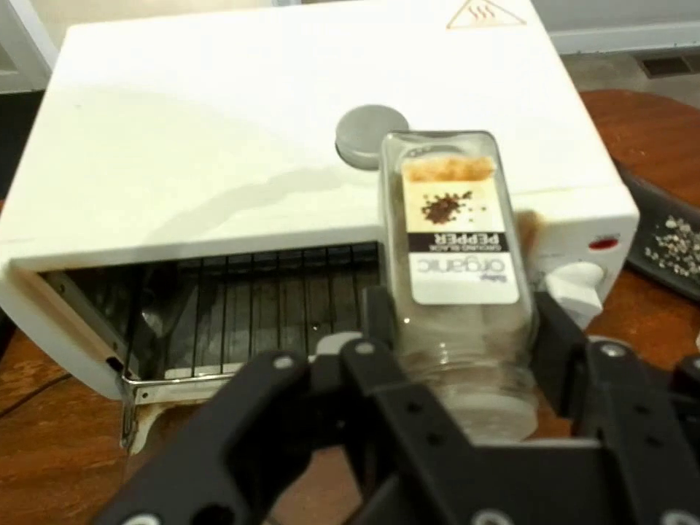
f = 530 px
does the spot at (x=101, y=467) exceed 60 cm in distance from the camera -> No.
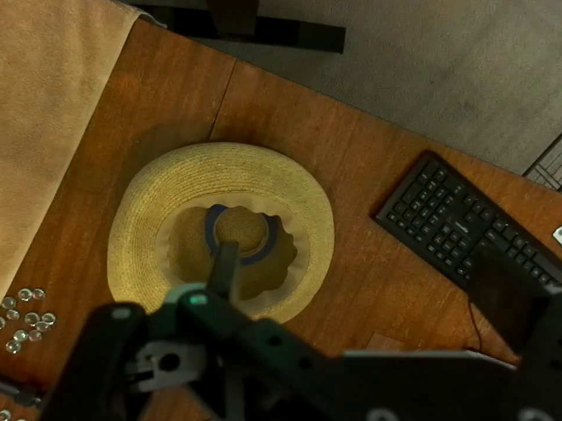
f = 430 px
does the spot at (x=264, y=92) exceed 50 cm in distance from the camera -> Yes.
